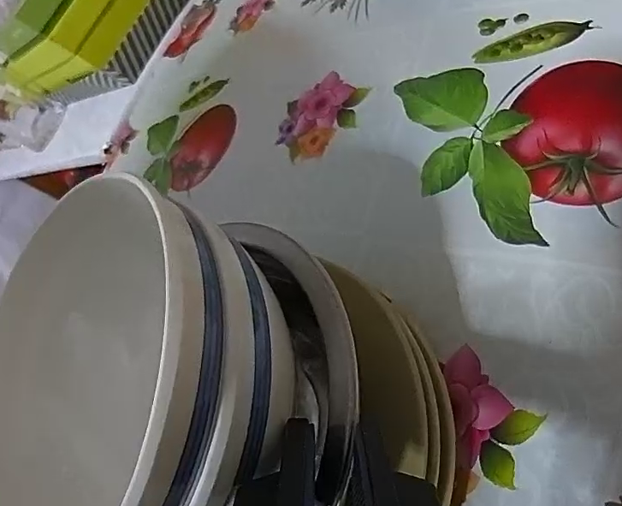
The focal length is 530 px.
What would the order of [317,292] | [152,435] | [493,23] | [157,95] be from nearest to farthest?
[152,435] < [317,292] < [493,23] < [157,95]

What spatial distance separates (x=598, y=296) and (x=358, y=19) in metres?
0.219

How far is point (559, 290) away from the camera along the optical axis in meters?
0.157

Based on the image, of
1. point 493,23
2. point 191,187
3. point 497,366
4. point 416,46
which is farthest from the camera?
point 191,187

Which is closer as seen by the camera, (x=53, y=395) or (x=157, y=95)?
(x=53, y=395)

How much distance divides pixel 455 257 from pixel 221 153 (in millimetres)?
185

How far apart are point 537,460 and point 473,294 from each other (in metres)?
0.062

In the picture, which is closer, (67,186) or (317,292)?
(317,292)

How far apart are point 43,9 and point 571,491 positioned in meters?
0.590

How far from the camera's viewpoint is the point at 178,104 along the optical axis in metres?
0.401

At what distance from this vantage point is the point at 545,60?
0.644 ft

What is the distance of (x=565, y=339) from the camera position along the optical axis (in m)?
0.150

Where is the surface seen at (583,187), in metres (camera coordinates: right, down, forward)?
(0.094, -0.024, 0.165)

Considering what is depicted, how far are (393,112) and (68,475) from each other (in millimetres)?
203

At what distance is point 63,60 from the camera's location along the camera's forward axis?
515 millimetres

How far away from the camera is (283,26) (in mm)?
345

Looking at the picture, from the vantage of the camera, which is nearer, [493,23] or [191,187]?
[493,23]

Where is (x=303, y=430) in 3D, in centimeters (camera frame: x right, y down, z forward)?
(-0.2, 3.9, 11.3)

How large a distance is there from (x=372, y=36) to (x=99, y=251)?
0.649 ft

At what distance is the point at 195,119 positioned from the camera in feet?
1.208

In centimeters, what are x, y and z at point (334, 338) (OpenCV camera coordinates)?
(0.6, 2.1, 13.0)

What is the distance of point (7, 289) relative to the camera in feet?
0.521

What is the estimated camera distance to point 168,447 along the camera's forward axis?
0.089 m
